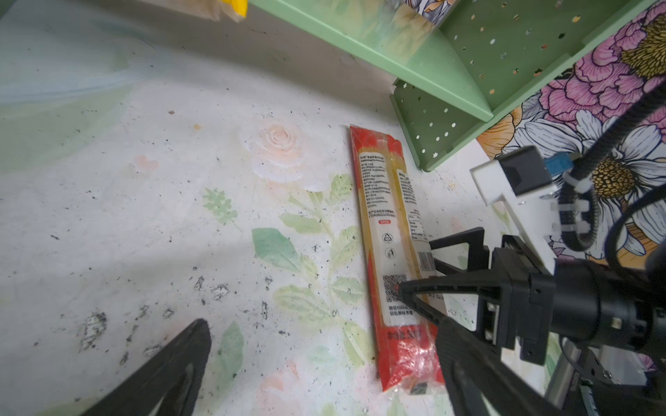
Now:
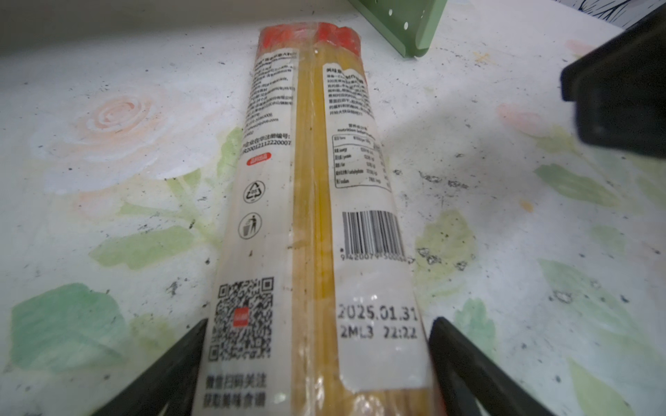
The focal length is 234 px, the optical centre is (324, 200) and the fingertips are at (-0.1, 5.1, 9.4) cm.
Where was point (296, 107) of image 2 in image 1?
[391, 195]
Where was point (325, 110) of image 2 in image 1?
[402, 199]
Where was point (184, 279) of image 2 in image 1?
[318, 246]
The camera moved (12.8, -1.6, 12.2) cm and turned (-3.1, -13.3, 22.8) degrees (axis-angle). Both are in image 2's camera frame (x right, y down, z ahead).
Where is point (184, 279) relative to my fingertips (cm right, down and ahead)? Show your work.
Match in image 1: (318, 246)
Lens distortion: small
Corrected for the turn = (318, 246) rotated by (3.1, 13.3, -22.8) degrees = (388, 222)
Shift in x = 388 − 184 = 204 px
Pixels from centre = 388 − 324 = 64 px
Depth = (focal length × move right − pixels from centre × move ahead) ÷ shift = (234 × 12.8 − 64 × 12.2) ÷ 204 = (2995.2 − 780.8) ÷ 204 = 2214.4 ÷ 204 = 10.9 cm
Right of the camera ≈ -6.5 cm
Down from the camera ≈ 3.5 cm
Offset = (right, down, depth) − fingertips = (-6.5, 3.5, 10.9) − (-0.1, 5.1, 9.4) = (-6.4, -1.6, 1.5) cm
If I closed now, would that point be between the fingertips? no
